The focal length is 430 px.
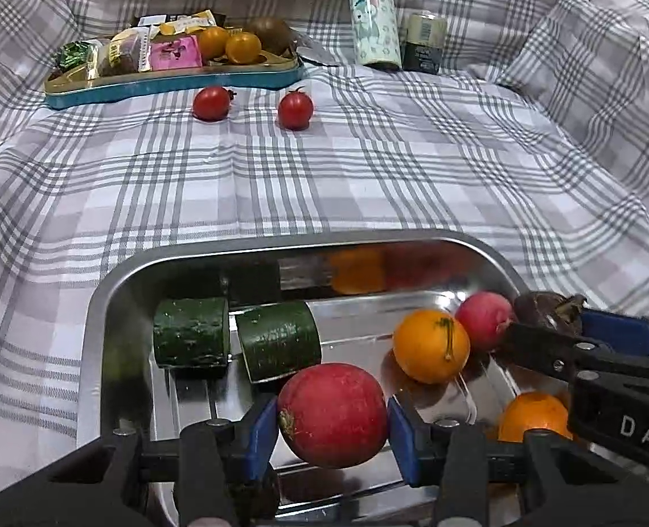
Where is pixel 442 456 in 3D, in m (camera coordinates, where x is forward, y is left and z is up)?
(0.094, -0.029, -0.047)

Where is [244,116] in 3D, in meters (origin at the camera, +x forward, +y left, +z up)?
(0.387, 0.077, 0.142)

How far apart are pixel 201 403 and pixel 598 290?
0.281m

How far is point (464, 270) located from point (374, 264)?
0.063 m

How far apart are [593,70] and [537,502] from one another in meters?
0.556

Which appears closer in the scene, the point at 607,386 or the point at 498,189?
the point at 607,386

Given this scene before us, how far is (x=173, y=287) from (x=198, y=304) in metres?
0.035

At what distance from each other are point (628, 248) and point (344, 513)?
27.9cm

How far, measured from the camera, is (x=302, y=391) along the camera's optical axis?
0.137 m

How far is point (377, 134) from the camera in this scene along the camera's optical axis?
15.57 inches

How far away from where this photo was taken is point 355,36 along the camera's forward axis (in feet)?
1.770

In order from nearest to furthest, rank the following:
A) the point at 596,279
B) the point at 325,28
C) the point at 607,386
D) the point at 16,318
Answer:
the point at 607,386 < the point at 16,318 < the point at 596,279 < the point at 325,28

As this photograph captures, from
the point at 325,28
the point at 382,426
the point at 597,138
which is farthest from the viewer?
the point at 325,28

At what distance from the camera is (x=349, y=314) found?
0.254 meters

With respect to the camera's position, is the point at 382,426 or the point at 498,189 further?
the point at 498,189

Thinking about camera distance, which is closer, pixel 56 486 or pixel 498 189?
pixel 56 486

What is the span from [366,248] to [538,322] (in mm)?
117

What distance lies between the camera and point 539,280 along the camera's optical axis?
11.18 inches

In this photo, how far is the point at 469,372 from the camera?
0.767 feet

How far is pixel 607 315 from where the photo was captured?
170 mm

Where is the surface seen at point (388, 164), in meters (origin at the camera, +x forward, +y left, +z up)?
(0.352, -0.054, 0.084)

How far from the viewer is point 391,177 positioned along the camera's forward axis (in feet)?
1.101

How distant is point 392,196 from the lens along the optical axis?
1.042 feet
